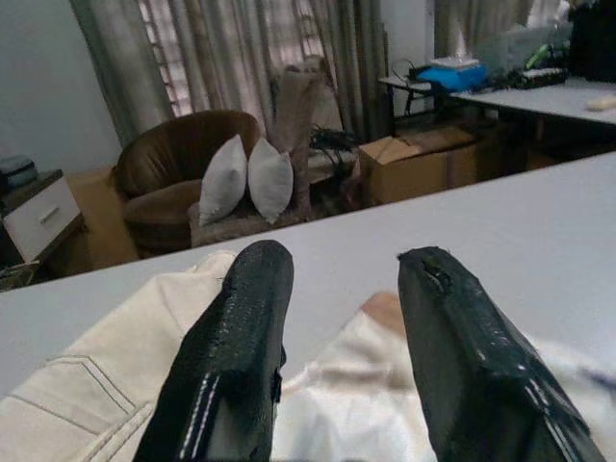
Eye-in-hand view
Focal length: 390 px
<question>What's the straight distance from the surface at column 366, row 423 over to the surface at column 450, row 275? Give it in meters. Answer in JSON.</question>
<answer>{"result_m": 0.190}</answer>
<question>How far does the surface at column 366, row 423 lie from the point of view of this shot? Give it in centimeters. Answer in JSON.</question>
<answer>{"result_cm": 23.5}</answer>
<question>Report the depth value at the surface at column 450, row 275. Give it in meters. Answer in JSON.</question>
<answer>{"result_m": 0.079}</answer>
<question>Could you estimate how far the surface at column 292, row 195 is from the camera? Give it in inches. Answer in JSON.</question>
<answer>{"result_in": 52.3}</answer>
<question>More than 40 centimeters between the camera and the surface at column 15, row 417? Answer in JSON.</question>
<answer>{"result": false}</answer>
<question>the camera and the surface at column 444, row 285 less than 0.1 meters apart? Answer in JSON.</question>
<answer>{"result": true}</answer>
